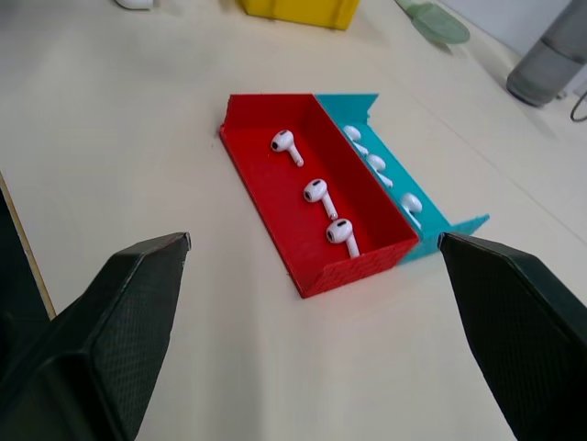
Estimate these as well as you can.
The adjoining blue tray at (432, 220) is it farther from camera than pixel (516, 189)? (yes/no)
no
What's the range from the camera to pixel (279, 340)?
208 millimeters
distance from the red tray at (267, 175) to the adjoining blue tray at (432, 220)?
150 millimeters
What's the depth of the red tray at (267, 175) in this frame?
290 millimeters
